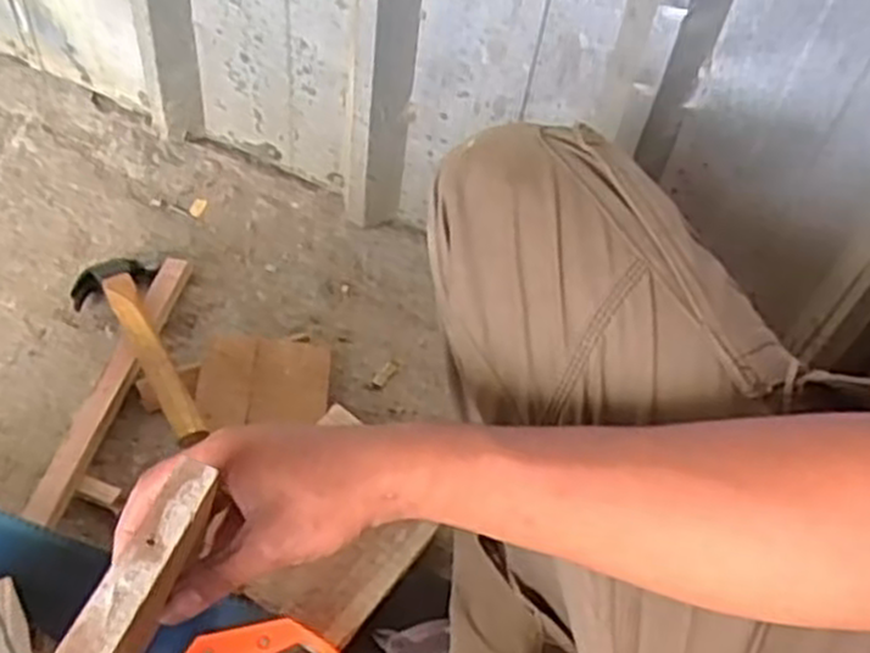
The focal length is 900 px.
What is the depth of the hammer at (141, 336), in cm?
81.8
